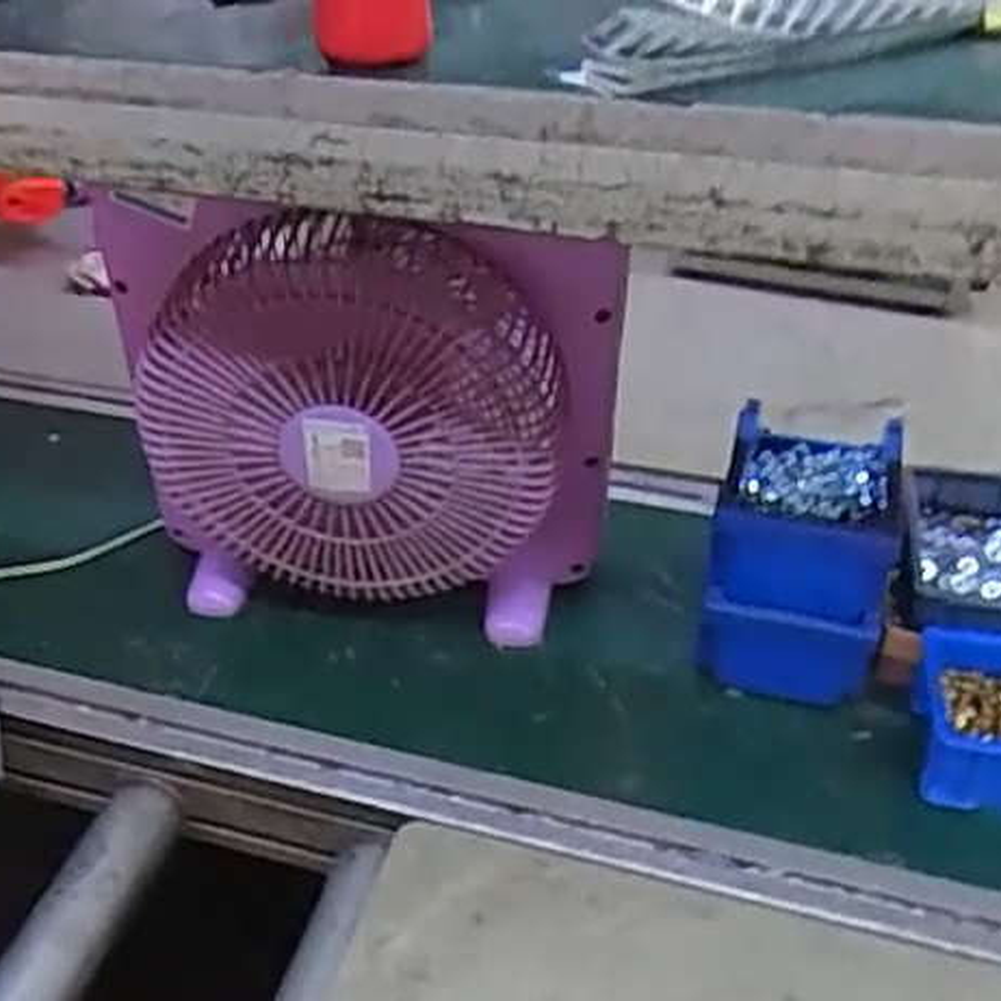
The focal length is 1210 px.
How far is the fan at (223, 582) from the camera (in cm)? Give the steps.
Endpoints: (91, 243), (628, 246)
True span ≈ 33.7 cm
Span in the image = sqrt((628 - 91)^2 + (246 - 243)^2) = 537 px
Depth = focal length * true span / span in the image = 1210 * 33.7 / 537 = 75.9 cm
